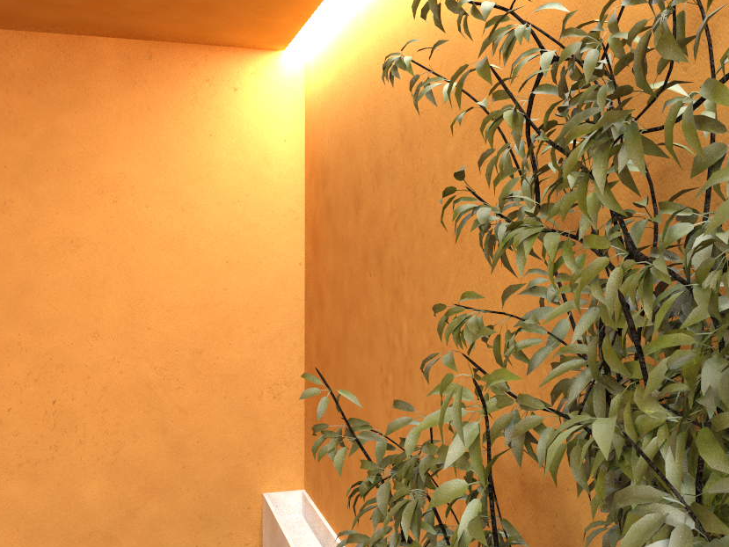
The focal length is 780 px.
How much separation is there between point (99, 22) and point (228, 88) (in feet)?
2.57

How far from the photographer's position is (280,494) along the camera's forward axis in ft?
15.2

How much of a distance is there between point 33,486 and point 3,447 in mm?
272

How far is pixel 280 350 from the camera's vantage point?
4.62 m

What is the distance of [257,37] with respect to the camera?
4.26m

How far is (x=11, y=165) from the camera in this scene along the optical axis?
416 centimetres

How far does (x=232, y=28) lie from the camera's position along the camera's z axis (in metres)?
4.09

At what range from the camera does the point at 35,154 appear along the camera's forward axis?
420cm

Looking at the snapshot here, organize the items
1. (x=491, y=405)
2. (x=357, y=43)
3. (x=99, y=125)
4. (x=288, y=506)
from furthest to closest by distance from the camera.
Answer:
(x=288, y=506) > (x=99, y=125) > (x=357, y=43) > (x=491, y=405)

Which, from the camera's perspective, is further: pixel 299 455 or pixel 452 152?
pixel 299 455

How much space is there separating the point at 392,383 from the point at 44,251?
7.34ft

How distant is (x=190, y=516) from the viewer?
450 cm

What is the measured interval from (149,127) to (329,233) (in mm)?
1228

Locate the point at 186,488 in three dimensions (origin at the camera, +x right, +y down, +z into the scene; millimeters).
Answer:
(-1014, 1226, 4488)

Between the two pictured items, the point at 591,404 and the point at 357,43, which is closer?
the point at 591,404

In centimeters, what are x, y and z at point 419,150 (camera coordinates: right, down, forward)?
(19, -44, 277)

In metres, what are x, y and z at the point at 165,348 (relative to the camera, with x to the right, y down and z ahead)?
(-1.12, 0.42, 4.43)

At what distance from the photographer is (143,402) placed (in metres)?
4.41

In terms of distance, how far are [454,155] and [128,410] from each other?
2.74 meters

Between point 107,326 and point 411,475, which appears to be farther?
point 107,326

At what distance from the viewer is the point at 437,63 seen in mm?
2600

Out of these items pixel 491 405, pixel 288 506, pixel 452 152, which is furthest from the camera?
pixel 288 506

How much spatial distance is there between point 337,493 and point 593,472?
3.03 metres
